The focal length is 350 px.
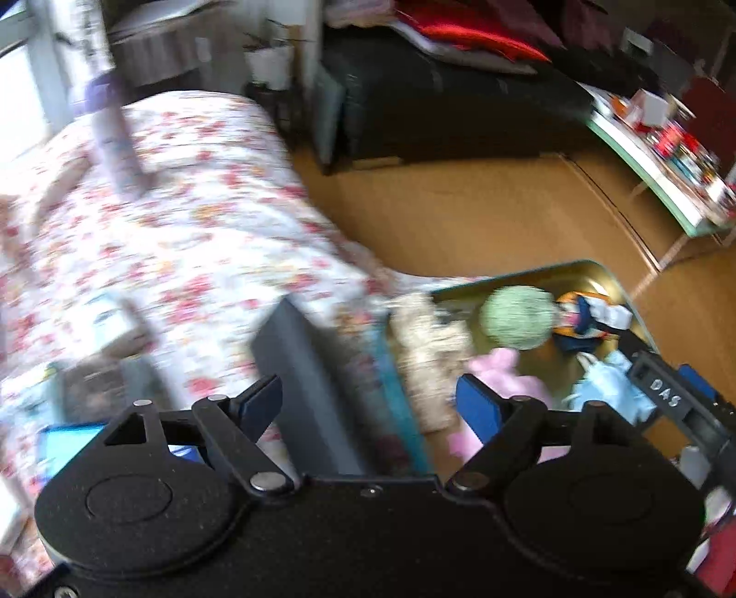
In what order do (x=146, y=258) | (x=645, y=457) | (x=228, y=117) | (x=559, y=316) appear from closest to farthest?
(x=645, y=457) → (x=559, y=316) → (x=146, y=258) → (x=228, y=117)

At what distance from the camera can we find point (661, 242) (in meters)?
0.97

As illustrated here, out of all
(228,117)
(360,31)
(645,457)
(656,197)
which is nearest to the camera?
(645,457)

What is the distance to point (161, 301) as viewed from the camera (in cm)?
28.0

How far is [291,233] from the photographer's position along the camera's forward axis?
34.1 centimetres

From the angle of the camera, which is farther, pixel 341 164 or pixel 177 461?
pixel 341 164

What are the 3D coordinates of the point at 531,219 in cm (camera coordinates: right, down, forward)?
(48.9, -24.5, 94.7)

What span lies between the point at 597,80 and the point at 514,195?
1.38 m

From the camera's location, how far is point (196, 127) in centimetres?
45.5

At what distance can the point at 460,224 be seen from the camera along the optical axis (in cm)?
90.4

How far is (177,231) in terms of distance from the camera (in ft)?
1.03

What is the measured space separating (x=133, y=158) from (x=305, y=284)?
0.29 meters

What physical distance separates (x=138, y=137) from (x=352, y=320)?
509mm

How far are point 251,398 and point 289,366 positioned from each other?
10.2 centimetres

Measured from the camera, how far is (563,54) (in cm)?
128.9

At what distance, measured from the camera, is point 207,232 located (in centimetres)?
31.4

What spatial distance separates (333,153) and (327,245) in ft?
2.24

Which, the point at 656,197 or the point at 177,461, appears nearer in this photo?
the point at 177,461

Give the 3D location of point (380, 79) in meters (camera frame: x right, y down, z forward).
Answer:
(0.026, -0.560, 0.746)

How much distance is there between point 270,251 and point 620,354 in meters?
0.34

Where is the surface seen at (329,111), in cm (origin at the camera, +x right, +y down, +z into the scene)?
(-11.4, -52.7, 85.5)

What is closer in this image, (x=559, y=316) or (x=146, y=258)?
(x=559, y=316)

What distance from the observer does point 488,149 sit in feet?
3.41
